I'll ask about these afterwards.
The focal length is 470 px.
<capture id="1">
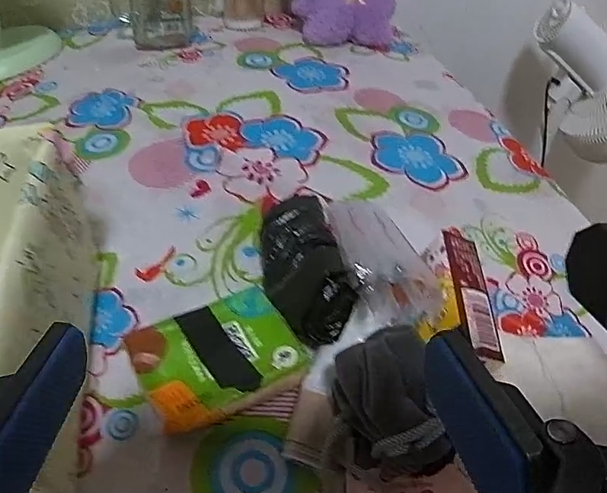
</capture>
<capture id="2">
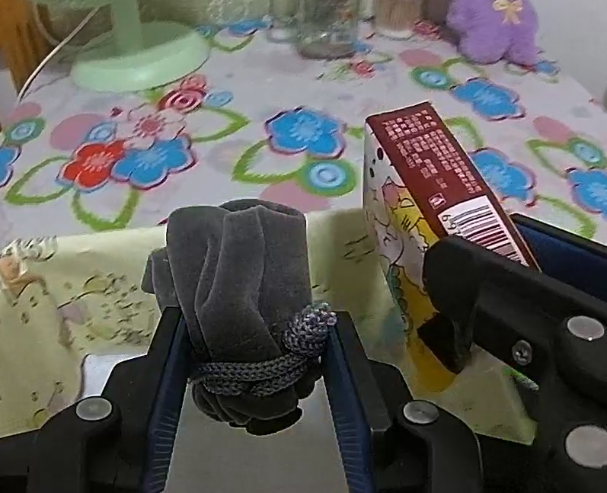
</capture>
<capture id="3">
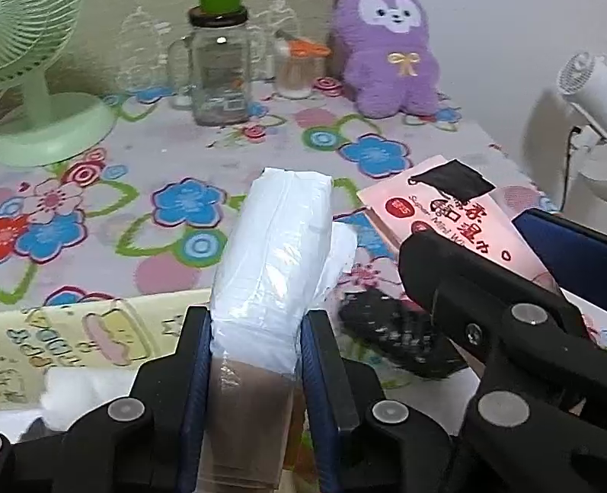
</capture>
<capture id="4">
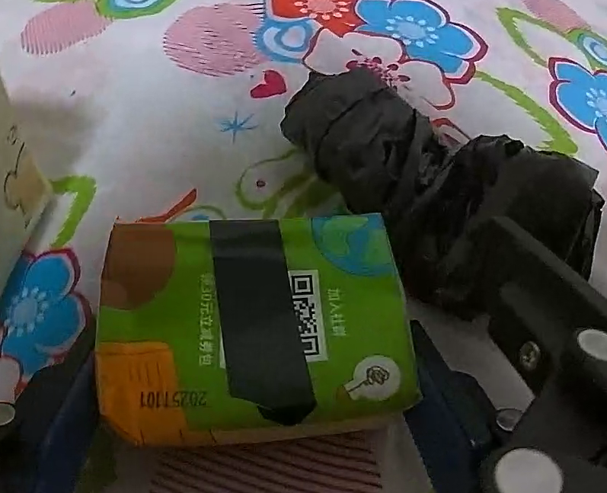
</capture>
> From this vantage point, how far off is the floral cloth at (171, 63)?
18.6 centimetres
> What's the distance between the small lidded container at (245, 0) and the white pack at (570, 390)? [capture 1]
56.8 centimetres
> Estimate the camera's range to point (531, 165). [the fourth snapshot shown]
10.9 centimetres
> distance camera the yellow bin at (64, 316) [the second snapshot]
21.2 centimetres
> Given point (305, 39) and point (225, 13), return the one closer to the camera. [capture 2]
Point (305, 39)
